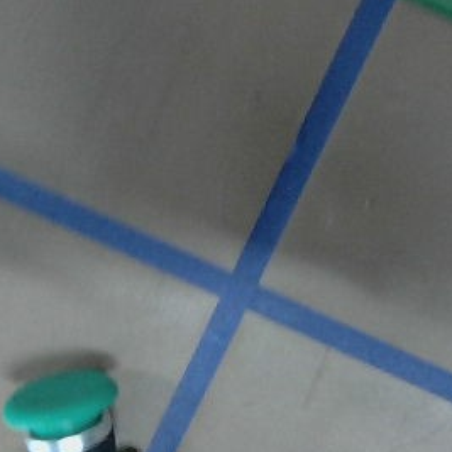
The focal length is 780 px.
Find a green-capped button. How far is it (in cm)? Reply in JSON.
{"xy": [56, 405], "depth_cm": 27.2}
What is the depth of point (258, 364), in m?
0.283
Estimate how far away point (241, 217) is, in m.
0.270
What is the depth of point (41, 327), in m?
0.280
